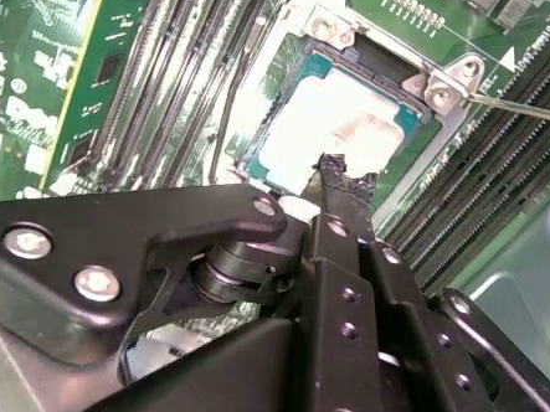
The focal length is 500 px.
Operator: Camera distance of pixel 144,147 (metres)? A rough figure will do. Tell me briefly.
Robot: Estimated at 0.19 metres.
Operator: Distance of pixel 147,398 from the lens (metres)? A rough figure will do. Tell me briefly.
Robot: Roughly 0.06 metres from the viewpoint.
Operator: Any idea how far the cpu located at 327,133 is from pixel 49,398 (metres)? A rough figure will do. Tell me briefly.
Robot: About 0.13 metres.
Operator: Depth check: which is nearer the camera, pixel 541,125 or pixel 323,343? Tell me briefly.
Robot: Pixel 323,343, I think.
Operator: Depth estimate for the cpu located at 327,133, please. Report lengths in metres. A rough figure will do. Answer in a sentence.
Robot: The cpu located at 327,133 sits about 0.18 metres away.
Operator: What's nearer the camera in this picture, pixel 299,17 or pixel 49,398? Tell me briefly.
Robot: pixel 49,398
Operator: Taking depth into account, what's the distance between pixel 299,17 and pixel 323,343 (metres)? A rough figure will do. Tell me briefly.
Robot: Looks like 0.12 metres.
